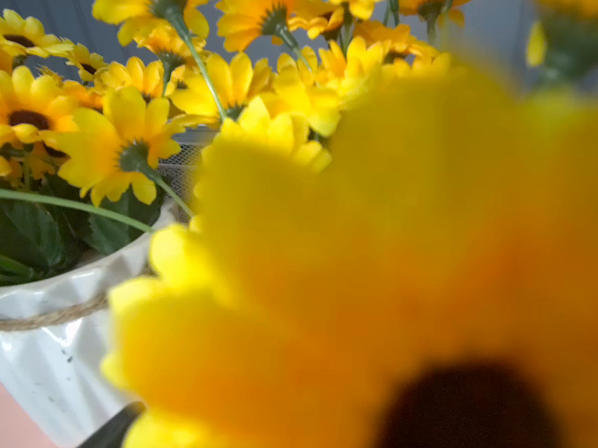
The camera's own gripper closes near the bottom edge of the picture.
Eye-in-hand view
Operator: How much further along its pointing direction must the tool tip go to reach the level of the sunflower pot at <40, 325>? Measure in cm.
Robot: 3.0 cm.
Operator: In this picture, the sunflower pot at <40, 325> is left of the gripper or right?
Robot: Left.
